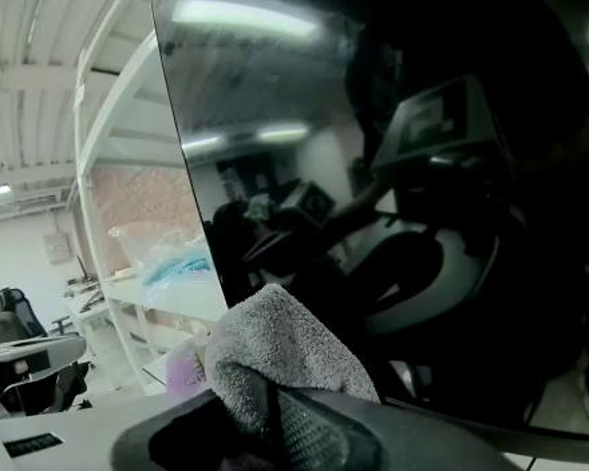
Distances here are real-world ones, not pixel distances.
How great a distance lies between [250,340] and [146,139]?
728mm

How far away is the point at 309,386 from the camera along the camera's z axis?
0.260 ft

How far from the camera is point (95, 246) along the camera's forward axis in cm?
47.4

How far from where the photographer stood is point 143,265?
29.3cm

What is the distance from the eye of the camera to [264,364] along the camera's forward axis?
0.077m

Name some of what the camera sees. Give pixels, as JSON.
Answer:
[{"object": "cloth", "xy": [283, 349]}, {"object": "TV screen", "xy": [423, 135]}]

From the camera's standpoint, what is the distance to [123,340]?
0.491m

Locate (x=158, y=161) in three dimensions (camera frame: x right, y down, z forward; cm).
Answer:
(-53.3, -33.1, 70.8)

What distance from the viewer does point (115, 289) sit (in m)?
0.423

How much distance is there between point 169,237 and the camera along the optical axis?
335 millimetres

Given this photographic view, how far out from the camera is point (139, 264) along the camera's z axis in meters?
0.299

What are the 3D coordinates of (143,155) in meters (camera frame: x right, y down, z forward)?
(-0.534, -0.326, 0.617)

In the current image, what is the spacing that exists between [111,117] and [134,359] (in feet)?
2.587
